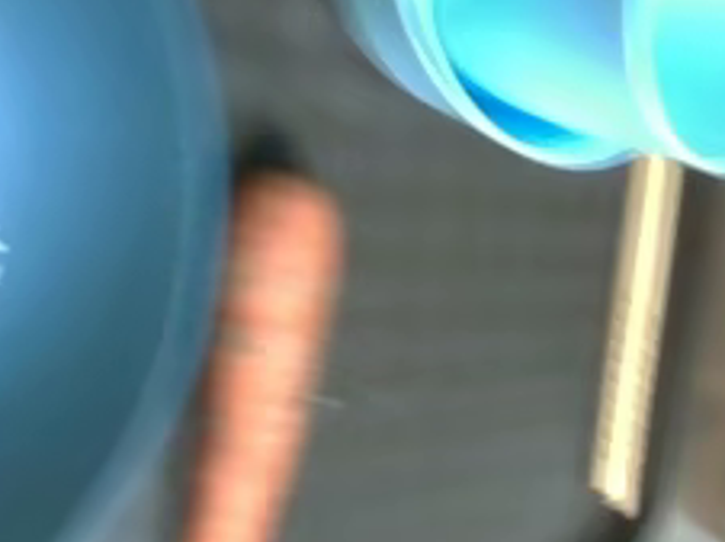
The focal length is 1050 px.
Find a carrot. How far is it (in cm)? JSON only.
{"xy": [287, 248], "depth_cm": 25.0}
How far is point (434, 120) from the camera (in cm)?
30.0
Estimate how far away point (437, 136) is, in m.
0.302
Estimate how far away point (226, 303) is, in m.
0.251
